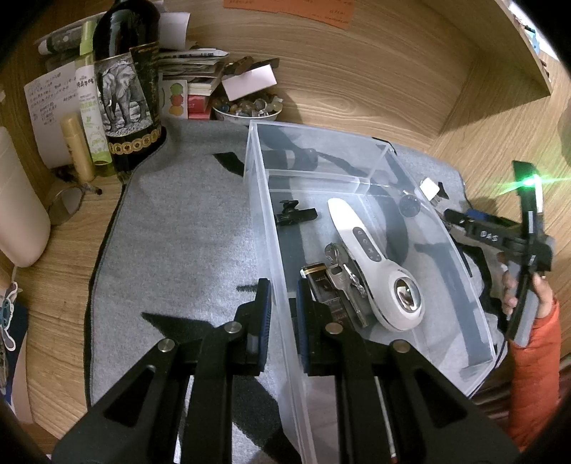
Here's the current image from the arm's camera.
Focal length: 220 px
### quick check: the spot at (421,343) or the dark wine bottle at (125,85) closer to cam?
The dark wine bottle at (125,85).

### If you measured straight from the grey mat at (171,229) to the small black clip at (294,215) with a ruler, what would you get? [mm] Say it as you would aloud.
One hundred seventeen millimetres.

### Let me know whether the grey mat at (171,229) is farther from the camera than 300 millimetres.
No.

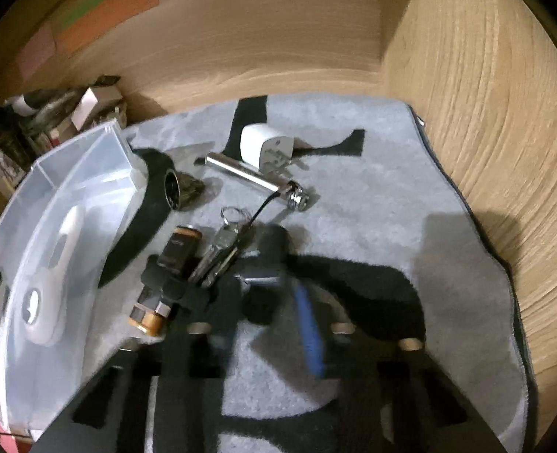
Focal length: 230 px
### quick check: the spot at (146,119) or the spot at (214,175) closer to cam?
The spot at (214,175).

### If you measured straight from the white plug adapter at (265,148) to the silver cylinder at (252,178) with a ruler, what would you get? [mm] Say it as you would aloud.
Twenty-six millimetres.

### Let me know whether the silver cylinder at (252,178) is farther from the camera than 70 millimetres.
Yes.

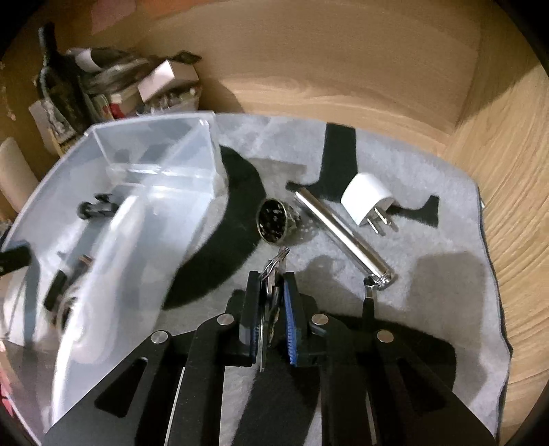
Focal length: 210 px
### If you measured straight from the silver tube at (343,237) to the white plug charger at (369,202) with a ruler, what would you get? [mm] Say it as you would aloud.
Thirty-four millimetres.

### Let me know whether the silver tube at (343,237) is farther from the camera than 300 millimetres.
No.

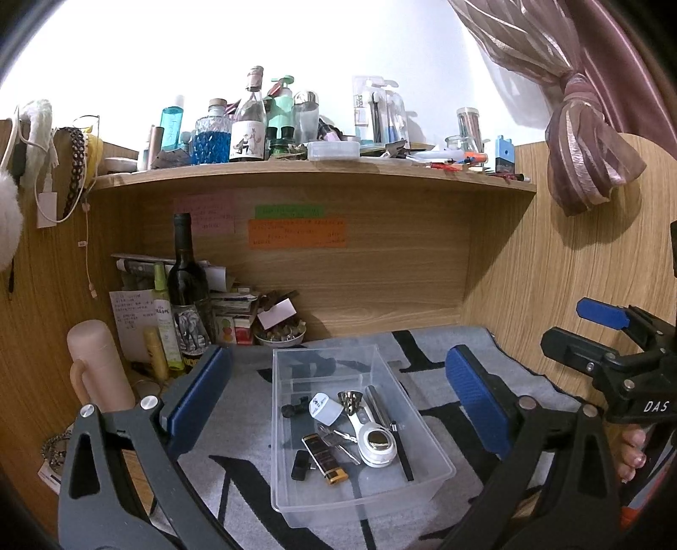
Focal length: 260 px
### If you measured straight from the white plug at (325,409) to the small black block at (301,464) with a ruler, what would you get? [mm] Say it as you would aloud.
Eighty-three millimetres.

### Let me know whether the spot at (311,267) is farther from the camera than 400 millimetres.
Yes.

